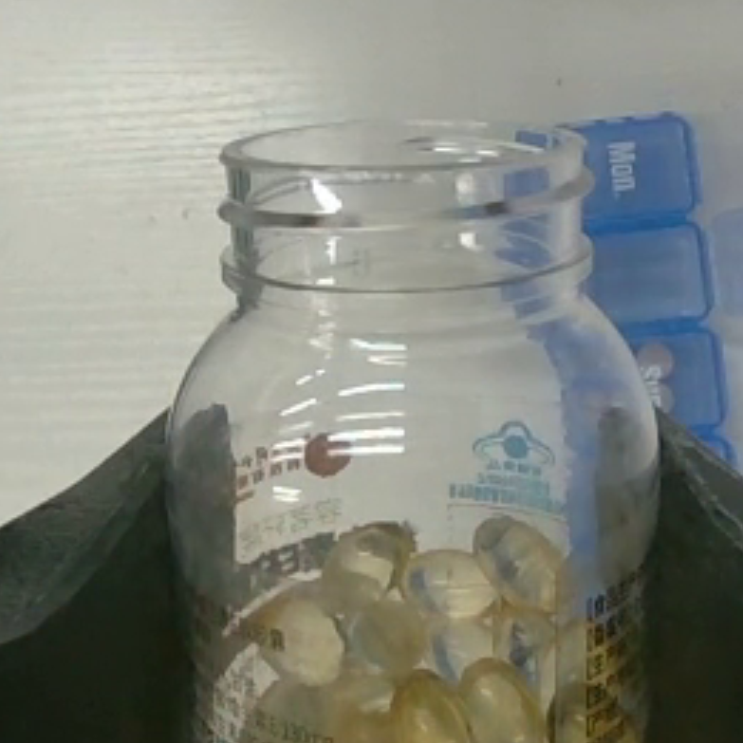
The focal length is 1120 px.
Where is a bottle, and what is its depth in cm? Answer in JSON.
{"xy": [414, 428], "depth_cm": 9.9}
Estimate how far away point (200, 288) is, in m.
0.323
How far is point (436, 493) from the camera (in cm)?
9.8
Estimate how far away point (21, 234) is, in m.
0.331
